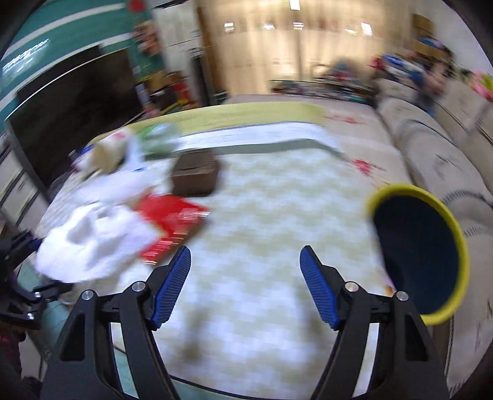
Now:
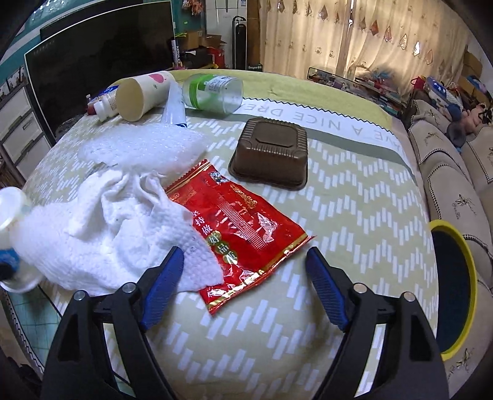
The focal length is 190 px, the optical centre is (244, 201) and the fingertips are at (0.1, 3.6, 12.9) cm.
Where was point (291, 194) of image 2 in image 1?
[208, 198]
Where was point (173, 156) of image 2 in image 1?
[130, 192]
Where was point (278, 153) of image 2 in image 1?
[193, 174]
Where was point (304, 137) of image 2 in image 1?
[212, 156]
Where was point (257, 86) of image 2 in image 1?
[193, 123]
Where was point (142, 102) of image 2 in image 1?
[110, 159]
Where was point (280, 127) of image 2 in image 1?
[197, 154]
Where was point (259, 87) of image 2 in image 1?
[195, 123]
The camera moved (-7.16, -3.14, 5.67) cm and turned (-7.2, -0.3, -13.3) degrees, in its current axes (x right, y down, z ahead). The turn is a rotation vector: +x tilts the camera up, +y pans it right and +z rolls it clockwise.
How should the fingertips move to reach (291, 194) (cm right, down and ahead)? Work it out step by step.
Match in image 1: (208, 198)
Lens distortion: small
Corrected for the turn = (208, 198) rotated by (7.2, 0.3, 13.3) degrees = (213, 166)
Disparity in x = 213 - 291 = -78 px
Pixels from centre = 213 - 244 = -31 px
Depth = (focal length * move right - pixels from centre * move ahead) / disparity = (190 * (-7.16) - (-31) * 5.67) / (-78) = (-1360.4 - (-175.77)) / (-78) = -1184.63 / (-78) = 15.2 cm
Right of the camera = (x - centre x) * depth / focal length = (291 - 244) * 15.2 / 190 = 3.8 cm
Down from the camera = (y - centre y) * depth / focal length = (194 - 201) * 15.2 / 190 = -0.6 cm
From the fingertips = (right, down, depth) - fingertips = (3.8, -0.6, 15.2) - (0.1, 3.6, 12.9) = (3.7, -4.2, 2.3) cm
Is that point where the fingertips would close? no
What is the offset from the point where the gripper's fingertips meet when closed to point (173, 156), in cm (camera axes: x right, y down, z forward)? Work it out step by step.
Match in image 1: (130, 192)
Lens distortion: too large to triangulate
Depth: about 14.5 cm
Right of the camera: about -5.8 cm
Down from the camera: about -3.7 cm
From the fingertips = (right, down, depth) - fingertips = (-5.8, -3.7, 14.5) - (0.1, 3.6, 12.9) = (-5.9, -7.3, 1.6) cm
Is that point where the fingertips would close? no
